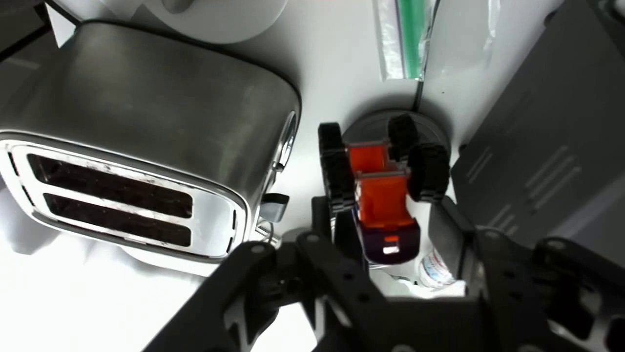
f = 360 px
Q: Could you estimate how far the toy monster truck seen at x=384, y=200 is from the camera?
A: 15.6 centimeters.
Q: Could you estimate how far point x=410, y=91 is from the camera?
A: 40.6 centimeters.
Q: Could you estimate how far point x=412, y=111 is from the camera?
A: 41.4 centimeters.
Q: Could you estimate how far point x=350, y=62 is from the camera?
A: 39.1 centimeters.
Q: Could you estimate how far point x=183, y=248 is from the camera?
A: 36.6 centimeters.
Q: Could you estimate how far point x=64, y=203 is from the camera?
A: 35.3 centimeters.
